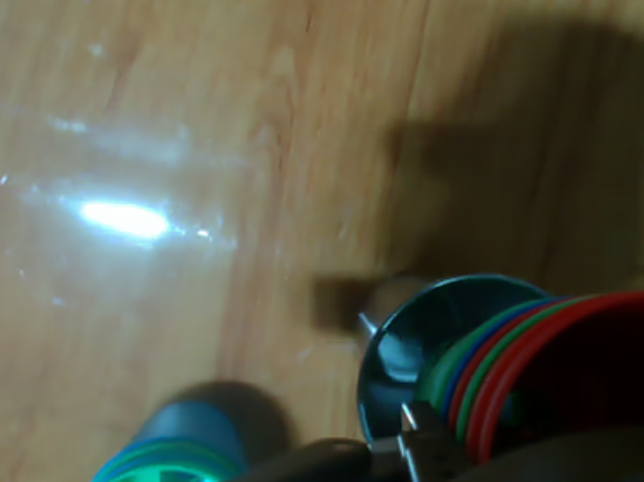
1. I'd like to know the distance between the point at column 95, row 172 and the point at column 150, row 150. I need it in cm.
Approximately 3.0 cm
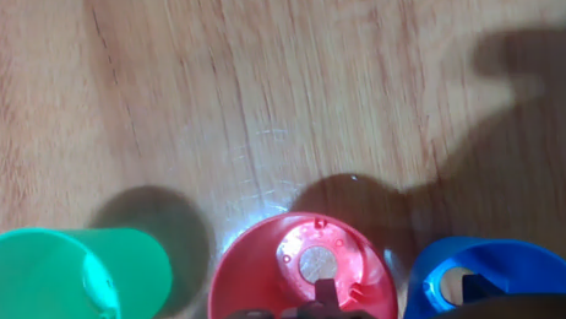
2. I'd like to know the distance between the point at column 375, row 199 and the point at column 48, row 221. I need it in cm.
Approximately 19.3 cm
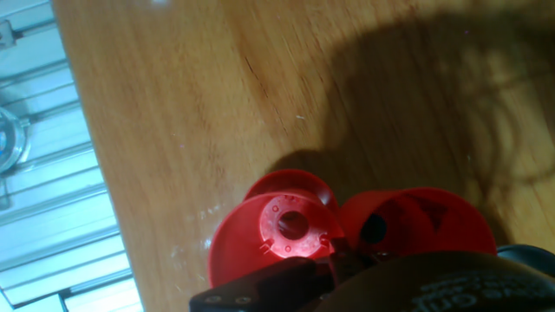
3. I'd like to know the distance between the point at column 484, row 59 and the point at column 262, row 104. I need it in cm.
Approximately 23.0 cm
